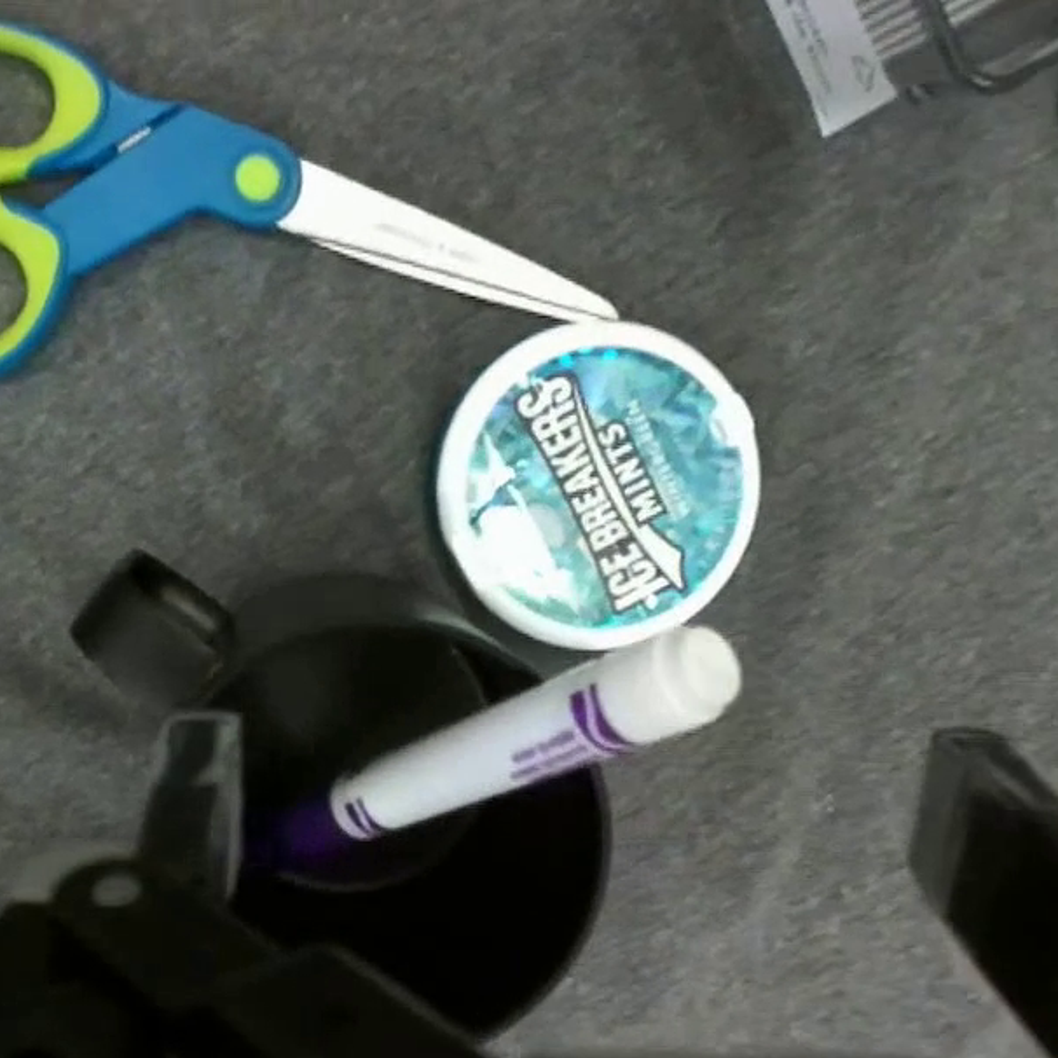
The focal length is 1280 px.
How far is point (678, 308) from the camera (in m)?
0.320
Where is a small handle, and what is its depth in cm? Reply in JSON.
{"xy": [156, 624], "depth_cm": 23.6}
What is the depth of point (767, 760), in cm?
34.0
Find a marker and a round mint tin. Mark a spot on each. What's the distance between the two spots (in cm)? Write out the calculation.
Marker: pixel (526, 742), depth ≈ 20.5 cm
Round mint tin: pixel (596, 487), depth ≈ 30.6 cm
Difference in the image plane ≈ 6.1 cm
Depth difference = 30.6 - 20.5 = 10.1 cm
Straight-line distance = √(difference in the image plane² + depth difference²) = √(6.1² + 10.1²) = 11.8 cm
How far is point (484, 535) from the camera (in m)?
0.306
